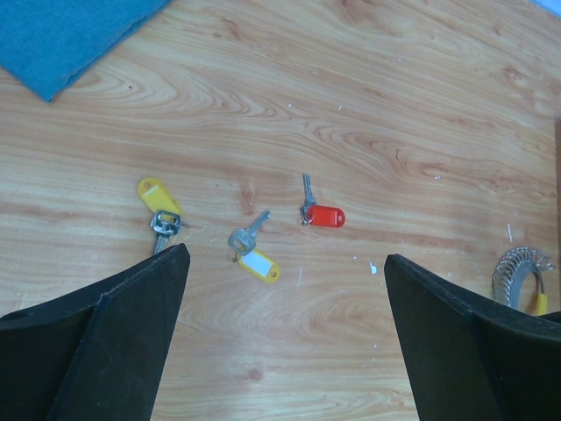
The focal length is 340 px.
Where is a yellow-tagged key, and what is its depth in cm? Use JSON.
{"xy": [258, 263], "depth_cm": 34.0}
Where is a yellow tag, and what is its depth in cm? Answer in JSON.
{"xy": [154, 195], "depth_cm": 30.8}
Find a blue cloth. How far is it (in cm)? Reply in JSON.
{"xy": [51, 39], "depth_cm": 27.5}
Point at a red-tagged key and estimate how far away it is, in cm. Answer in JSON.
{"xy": [318, 215], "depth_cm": 37.0}
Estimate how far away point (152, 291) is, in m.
0.111
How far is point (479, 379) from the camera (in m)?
0.075
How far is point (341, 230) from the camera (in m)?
0.385
